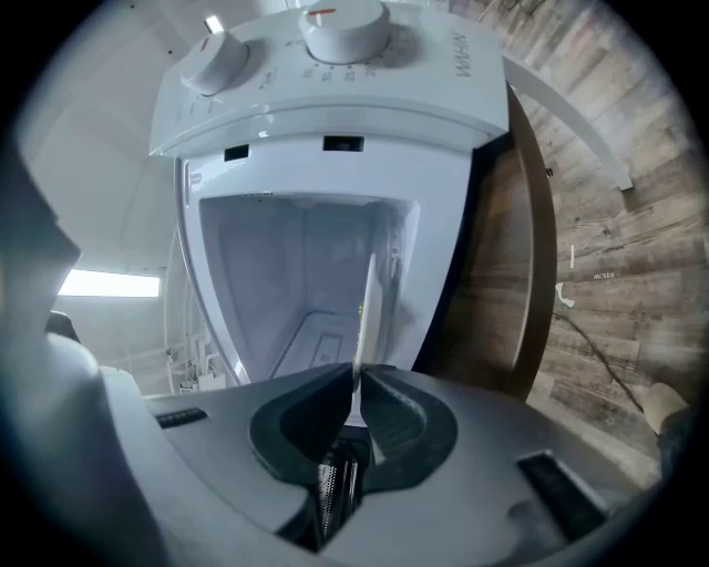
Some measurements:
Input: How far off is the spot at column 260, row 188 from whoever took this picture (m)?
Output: 0.099
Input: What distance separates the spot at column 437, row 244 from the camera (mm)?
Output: 105
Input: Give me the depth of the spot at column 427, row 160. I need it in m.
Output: 0.084
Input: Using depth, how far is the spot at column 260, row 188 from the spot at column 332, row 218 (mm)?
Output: 253
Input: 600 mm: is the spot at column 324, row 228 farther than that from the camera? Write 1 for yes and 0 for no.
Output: 0
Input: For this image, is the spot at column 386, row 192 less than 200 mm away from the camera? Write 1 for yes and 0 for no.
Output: 1
